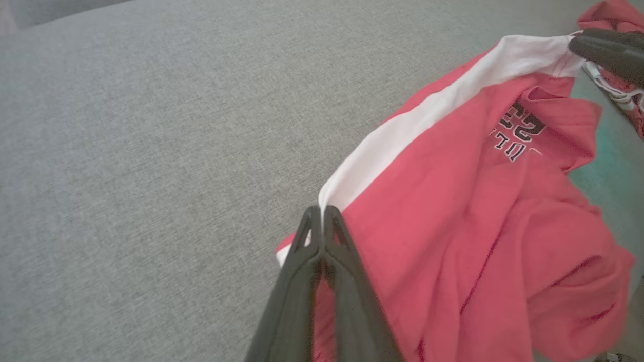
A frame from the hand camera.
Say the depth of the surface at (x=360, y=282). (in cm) about 6.7 centimetres
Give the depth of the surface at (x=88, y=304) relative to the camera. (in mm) about 111 millimetres
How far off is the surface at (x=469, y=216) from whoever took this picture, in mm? about 120 millimetres
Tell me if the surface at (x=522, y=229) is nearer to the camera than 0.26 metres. yes
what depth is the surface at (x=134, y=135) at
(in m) about 0.154 metres
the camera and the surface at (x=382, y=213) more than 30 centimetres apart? no
